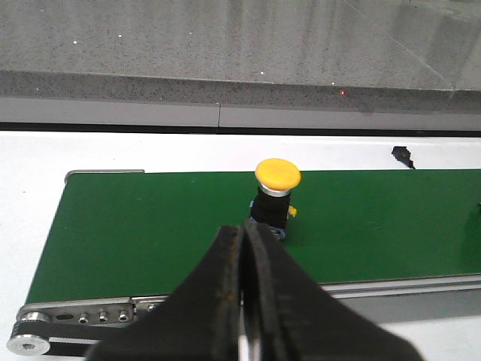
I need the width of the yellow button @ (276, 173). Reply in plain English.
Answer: Maybe 0.037 m.
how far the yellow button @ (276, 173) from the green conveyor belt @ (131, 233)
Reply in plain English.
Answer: ~0.142 m
